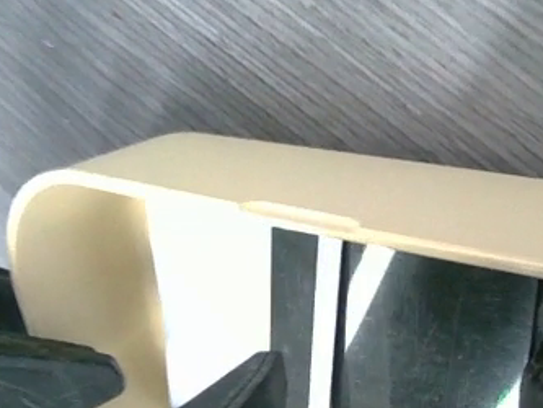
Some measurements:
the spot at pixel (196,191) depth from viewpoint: 5.4 inches
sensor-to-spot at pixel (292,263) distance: 6.9 inches
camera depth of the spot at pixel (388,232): 4.3 inches
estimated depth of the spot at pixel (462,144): 5.7 inches
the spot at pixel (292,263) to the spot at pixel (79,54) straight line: 3.5 inches
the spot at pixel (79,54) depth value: 8.4 inches
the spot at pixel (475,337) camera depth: 5.9 inches
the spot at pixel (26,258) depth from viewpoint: 7.3 inches
